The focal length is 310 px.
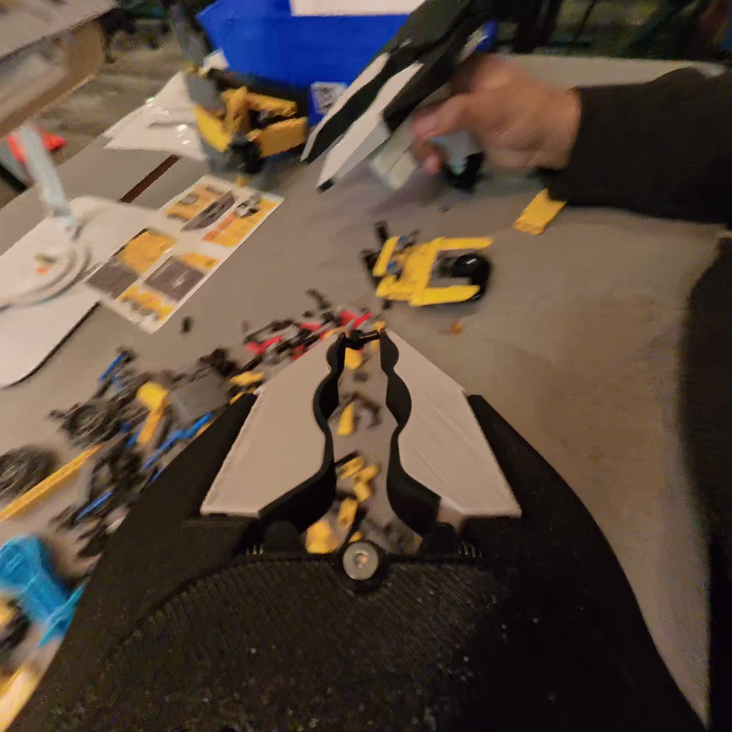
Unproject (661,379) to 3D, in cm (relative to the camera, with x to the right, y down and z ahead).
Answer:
(19.7, 0.9, 20.5)

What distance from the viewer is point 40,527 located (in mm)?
207

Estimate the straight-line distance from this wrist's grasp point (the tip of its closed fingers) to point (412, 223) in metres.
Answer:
0.199

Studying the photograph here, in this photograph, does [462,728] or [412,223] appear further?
[412,223]

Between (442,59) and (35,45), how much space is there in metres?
0.275

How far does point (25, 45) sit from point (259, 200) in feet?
0.585

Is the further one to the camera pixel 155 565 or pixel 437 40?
pixel 437 40

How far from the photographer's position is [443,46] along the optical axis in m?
0.202

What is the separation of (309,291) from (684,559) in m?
0.297

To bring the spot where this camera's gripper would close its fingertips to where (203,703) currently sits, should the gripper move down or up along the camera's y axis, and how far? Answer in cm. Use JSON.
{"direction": "down", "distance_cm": 5.6}

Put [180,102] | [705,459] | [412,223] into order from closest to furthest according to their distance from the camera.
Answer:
[705,459], [412,223], [180,102]

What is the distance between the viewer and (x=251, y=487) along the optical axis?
0.068 m

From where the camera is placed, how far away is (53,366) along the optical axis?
26.9 centimetres

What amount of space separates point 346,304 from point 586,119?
239 mm

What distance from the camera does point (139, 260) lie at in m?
0.317

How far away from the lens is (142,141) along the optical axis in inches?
17.10

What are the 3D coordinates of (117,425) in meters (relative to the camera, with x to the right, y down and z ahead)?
(-0.185, 0.044, 0.229)

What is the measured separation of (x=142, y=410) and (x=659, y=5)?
3587 mm

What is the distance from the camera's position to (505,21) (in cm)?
22.7

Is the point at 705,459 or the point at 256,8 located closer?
the point at 705,459

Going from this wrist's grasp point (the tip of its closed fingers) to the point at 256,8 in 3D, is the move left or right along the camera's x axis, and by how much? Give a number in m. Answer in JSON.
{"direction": "left", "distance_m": 0.140}

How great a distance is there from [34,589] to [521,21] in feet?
6.245

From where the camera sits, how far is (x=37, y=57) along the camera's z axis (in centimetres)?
20.9

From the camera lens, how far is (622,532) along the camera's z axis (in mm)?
170

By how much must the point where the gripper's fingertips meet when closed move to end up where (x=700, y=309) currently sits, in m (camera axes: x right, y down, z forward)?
(0.240, -0.026, 0.068)

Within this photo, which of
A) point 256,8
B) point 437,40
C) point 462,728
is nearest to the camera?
point 462,728

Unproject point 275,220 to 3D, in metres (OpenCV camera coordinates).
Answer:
(-0.095, -0.154, 0.325)
